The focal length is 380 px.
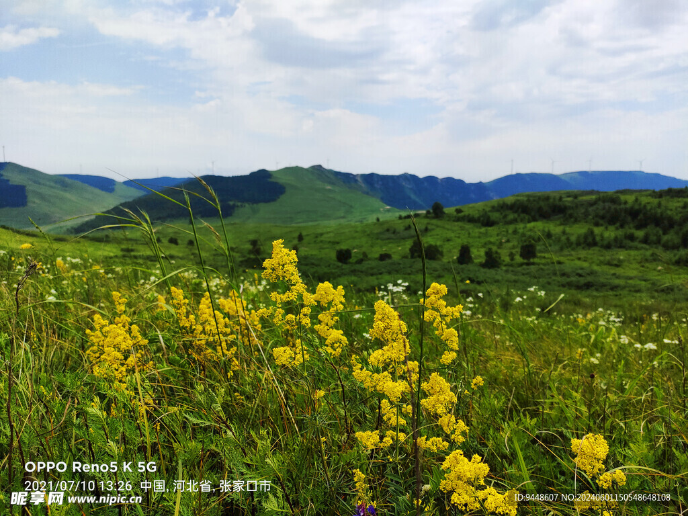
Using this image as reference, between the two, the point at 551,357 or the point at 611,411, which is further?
the point at 551,357

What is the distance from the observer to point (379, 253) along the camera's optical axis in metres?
73.5

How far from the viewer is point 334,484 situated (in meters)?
1.97

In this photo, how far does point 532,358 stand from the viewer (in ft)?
15.3

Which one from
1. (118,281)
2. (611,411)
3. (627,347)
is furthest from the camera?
(118,281)

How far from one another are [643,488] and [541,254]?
68571 mm

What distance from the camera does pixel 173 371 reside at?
3.29m

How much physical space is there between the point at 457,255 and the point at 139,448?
6457 centimetres

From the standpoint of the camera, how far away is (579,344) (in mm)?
5676

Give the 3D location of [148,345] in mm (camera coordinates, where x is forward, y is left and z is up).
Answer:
(3557, 1842, -821)

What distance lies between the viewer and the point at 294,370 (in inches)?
123

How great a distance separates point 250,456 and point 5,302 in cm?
409

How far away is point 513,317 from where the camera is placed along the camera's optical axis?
877 centimetres

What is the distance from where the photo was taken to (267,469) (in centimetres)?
182

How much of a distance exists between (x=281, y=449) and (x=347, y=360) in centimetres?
103

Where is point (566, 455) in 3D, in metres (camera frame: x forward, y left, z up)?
(2.66, -1.57, -1.39)

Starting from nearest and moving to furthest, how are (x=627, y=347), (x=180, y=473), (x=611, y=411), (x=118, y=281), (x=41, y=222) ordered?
(x=180, y=473) < (x=611, y=411) < (x=41, y=222) < (x=627, y=347) < (x=118, y=281)

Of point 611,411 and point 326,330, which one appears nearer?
point 326,330

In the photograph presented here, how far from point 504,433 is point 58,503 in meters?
2.58

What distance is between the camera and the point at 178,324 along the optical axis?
4180 mm

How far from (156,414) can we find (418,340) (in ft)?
8.99

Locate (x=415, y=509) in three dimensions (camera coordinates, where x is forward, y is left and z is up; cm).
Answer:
(182, -35, -121)

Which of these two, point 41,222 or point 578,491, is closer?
point 578,491
